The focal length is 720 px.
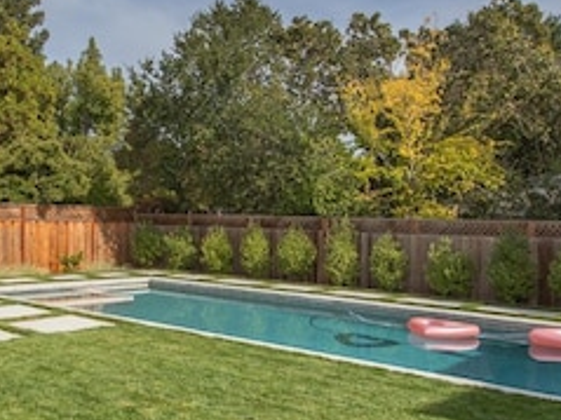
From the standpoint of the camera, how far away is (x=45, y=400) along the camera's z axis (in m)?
4.90

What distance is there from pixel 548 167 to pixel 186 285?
10.0 m

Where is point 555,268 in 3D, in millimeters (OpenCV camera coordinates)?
(4392, 960, 12420)

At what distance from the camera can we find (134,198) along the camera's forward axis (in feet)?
70.0

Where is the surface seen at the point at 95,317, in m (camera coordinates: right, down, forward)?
(-2.33, 1.35, 8.70)

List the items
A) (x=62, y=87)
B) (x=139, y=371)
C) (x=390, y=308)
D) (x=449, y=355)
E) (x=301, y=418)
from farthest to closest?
(x=62, y=87)
(x=390, y=308)
(x=449, y=355)
(x=139, y=371)
(x=301, y=418)

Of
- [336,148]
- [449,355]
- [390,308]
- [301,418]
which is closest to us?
[301,418]

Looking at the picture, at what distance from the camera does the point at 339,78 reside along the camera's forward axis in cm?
2625

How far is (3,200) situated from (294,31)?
48.2ft

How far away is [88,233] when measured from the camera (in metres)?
17.6

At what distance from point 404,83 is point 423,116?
103cm

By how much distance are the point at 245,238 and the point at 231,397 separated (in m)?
11.0

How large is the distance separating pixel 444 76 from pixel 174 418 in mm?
16495

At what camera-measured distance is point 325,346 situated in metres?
9.23

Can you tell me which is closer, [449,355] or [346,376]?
[346,376]

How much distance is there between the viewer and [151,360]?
253 inches

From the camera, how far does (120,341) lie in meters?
7.30

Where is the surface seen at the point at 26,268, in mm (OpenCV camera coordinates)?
(-5870, 1357, 15868)

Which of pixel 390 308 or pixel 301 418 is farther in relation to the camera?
pixel 390 308

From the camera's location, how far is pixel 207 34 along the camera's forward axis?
19.8 metres

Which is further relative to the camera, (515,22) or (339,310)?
(515,22)

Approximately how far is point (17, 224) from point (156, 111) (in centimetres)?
520

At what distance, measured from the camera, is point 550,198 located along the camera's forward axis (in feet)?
52.2
